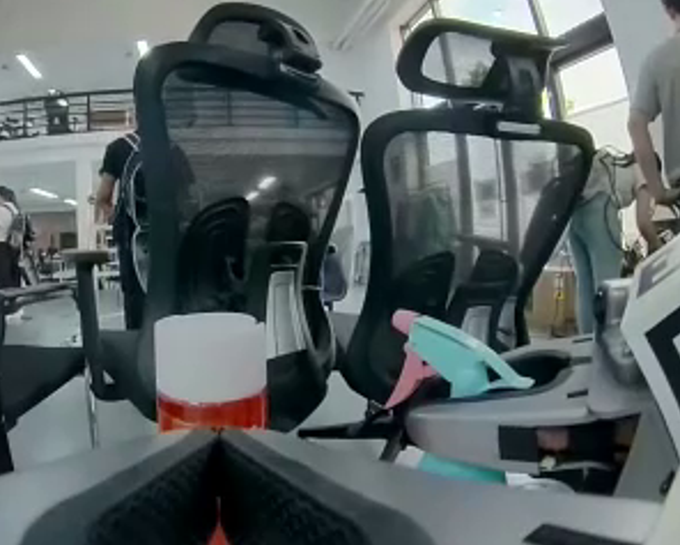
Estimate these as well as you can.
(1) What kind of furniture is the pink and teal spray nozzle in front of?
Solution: A black mesh office chair
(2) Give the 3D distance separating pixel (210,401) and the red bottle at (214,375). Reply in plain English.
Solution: roughly 13 mm
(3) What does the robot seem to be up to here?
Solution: Apparently handling a bottle with a white cap
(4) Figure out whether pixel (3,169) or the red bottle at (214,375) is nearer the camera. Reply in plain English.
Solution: Closer: the red bottle at (214,375)
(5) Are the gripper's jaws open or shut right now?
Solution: The gripper looks closed, with its dark fingertips meeting.
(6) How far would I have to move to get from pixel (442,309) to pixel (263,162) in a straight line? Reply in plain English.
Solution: approx 497 mm
